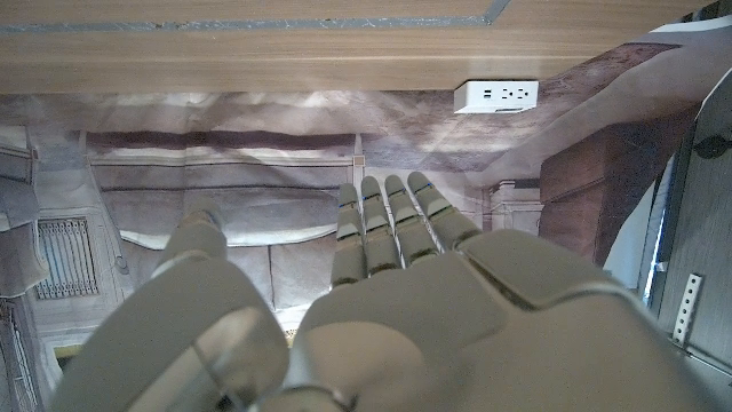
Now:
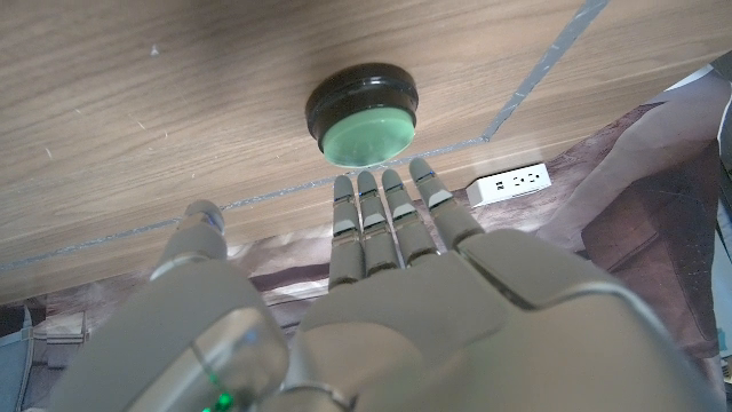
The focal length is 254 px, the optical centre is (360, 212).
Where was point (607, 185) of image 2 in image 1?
[585, 123]
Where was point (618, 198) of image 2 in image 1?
[588, 138]
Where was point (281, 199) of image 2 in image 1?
[249, 36]
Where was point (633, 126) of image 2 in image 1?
[638, 66]
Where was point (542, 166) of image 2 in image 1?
[535, 84]
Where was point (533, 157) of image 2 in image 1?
[531, 69]
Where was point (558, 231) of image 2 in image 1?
[524, 156]
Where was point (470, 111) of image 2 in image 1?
out of view
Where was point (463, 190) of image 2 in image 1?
[451, 92]
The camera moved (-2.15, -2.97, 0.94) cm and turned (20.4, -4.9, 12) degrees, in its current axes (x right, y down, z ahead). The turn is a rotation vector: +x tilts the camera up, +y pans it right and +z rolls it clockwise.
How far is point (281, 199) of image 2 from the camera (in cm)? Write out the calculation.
Match in image 1: (249, 36)
Lens distortion: small, but non-square pixels can throw off triangulation
Depth ≈ 35.9 cm
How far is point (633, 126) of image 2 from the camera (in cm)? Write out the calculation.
Match in image 1: (638, 66)
Lens distortion: small, but non-square pixels can throw off triangulation
Depth ≈ 54.6 cm
